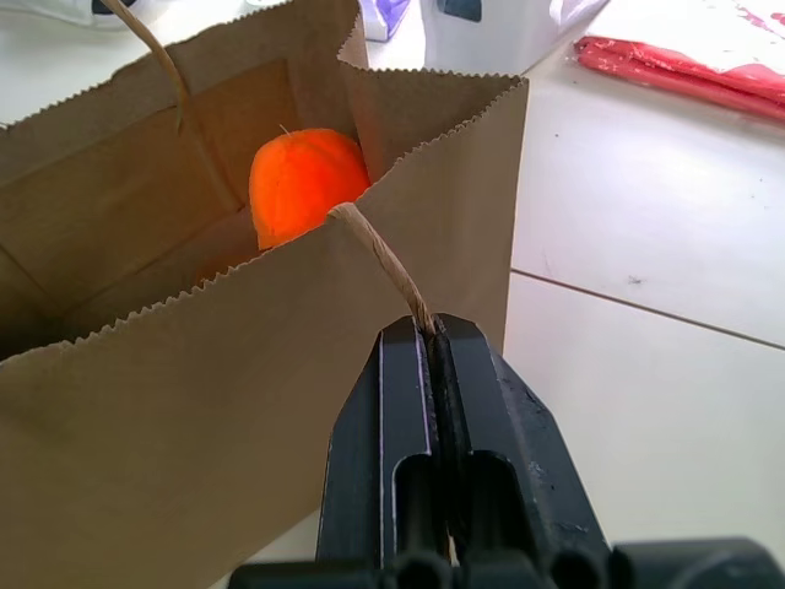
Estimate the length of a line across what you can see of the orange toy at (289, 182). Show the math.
True size ≈ 5.0 cm
Edges: (249, 201), (360, 150)
Size in the image = √((360 - 249)² + (201 - 150)²) = 122 px
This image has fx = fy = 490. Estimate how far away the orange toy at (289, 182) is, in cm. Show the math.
Depth = focal length × true size / size in the image = 490 × 5.0 / 122 = 20.1 cm
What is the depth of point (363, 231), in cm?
9.4
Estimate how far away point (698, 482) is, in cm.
19.8
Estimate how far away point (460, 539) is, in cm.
6.2
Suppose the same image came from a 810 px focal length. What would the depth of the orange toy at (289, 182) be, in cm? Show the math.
Depth = focal length × true size / size in the image = 810 × 5.0 / 122 = 33.2 cm
